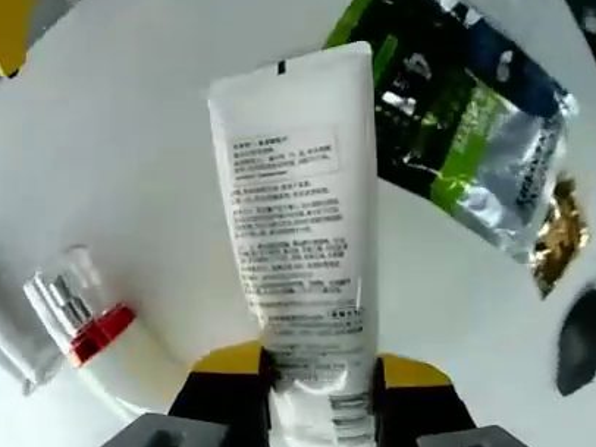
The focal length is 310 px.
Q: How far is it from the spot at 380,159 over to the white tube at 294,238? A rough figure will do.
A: 7 cm
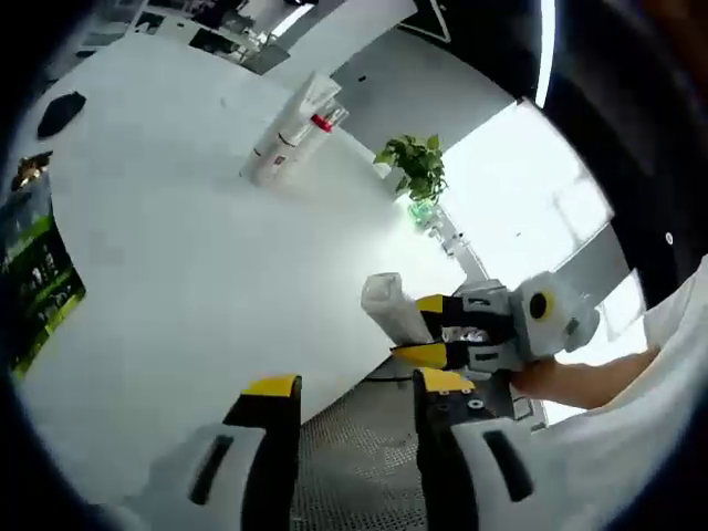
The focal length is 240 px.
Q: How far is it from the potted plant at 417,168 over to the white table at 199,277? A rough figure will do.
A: 110 cm
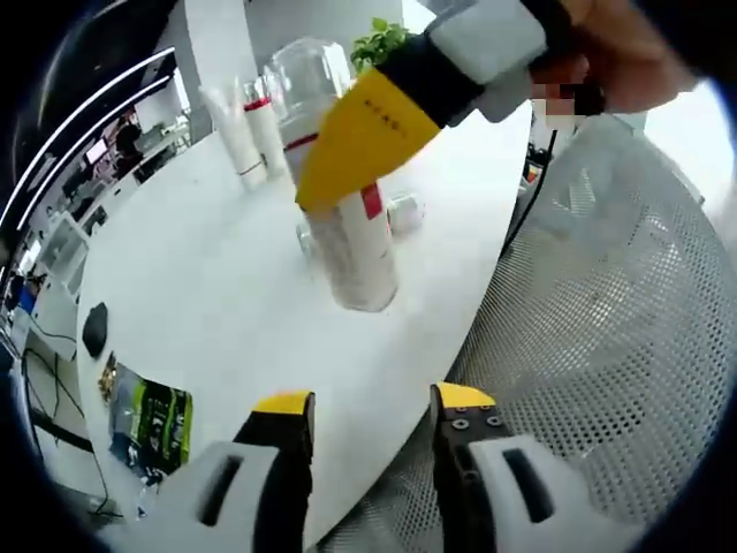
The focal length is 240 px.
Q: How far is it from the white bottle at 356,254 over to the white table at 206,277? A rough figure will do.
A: 22 cm
